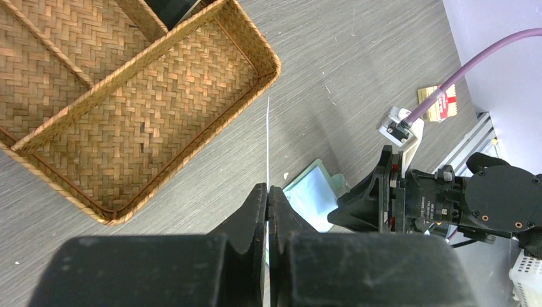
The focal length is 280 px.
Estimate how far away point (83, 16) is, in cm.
28.2
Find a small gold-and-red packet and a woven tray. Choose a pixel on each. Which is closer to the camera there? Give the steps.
Small gold-and-red packet: pixel (443, 110), depth ≈ 54.8 cm
Woven tray: pixel (121, 140), depth ≈ 30.2 cm
Depths: 30.2 < 54.8
Closer to the camera: woven tray
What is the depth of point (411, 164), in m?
0.54
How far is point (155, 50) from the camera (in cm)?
27.6
